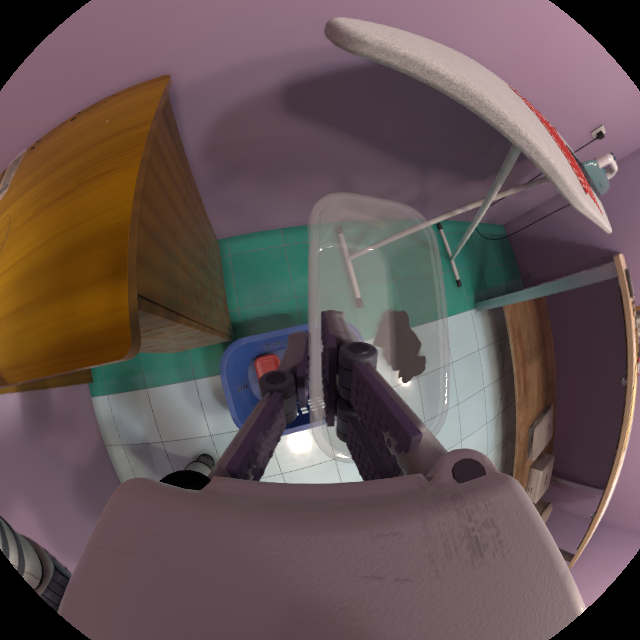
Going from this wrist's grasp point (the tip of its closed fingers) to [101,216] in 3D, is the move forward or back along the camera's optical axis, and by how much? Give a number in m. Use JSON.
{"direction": "forward", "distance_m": 0.020}

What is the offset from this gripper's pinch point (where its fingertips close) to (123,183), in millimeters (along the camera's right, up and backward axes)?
(-203, 163, -28)

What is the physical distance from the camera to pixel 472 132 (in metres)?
0.48

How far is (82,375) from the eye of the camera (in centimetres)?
62.9

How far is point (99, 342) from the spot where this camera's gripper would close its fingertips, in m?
0.18

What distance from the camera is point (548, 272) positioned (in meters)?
1.09

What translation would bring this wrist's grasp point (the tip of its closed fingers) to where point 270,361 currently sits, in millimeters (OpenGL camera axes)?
(-184, -135, -740)

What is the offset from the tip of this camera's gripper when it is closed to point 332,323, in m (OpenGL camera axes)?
(0.008, 0.019, 0.014)

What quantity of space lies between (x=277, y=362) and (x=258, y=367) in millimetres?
74

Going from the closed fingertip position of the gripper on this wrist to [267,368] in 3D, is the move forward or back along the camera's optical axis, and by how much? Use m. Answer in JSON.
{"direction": "forward", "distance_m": 0.735}

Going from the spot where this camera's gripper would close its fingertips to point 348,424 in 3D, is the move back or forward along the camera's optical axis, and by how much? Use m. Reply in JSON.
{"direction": "back", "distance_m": 0.038}

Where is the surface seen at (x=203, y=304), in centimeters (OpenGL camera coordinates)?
(-25.7, 3.4, -48.1)

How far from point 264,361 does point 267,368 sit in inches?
1.13

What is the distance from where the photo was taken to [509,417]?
114.5 centimetres

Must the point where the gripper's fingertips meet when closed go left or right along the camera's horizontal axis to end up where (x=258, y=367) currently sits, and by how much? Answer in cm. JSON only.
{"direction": "left", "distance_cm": 22.8}

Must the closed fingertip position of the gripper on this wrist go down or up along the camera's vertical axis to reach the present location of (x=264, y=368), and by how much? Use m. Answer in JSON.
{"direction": "down", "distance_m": 0.161}

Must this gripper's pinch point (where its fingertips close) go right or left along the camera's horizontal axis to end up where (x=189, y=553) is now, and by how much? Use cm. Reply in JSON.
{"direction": "left", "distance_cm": 1.7}

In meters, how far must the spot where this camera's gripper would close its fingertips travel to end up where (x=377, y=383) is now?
0.06

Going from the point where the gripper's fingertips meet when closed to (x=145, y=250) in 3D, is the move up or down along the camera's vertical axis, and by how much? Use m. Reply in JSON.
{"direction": "up", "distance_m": 0.101}

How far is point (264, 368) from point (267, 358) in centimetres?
4.0
